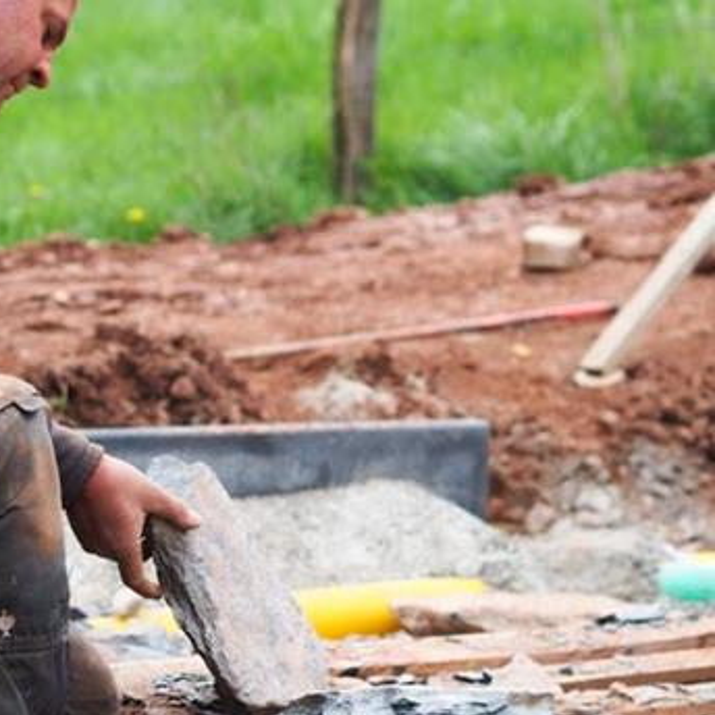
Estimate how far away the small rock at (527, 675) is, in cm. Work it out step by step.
Edges: (492, 678), (563, 689)
Actual span ≈ 12.1 cm
Apparent span = sqrt((563 - 492)^2 + (689 - 678)^2) = 72 px
Focal length ≈ 4650 px
Depth = focal length * actual span / apparent span = 4650 * 12.1 / 72 = 781.5 cm
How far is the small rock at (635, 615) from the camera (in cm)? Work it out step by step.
Edges: (594, 618), (667, 612)
Actual span ≈ 15.2 cm
Apparent span = sqrt((667 - 594)^2 + (618 - 612)^2) = 73 px
Depth = focal length * actual span / apparent span = 4650 * 15.2 / 73 = 968.2 cm
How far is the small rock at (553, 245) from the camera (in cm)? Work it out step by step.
Edges: (521, 247), (584, 247)
Actual span ≈ 22.1 cm
Apparent span = 584 - 521 = 63 px
Depth = focal length * actual span / apparent span = 4650 * 22.1 / 63 = 1631.2 cm
